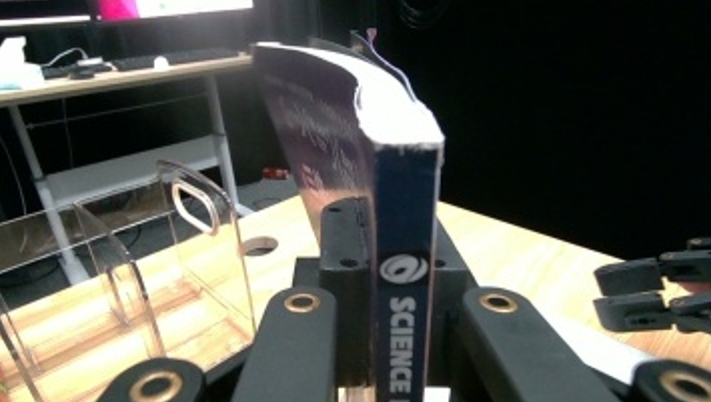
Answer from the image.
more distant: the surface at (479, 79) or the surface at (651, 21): The surface at (479, 79).
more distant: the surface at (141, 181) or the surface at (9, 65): The surface at (141, 181).
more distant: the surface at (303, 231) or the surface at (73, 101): The surface at (73, 101).
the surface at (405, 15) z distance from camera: 5.1 ft.
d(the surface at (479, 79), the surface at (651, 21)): 1.5 ft.
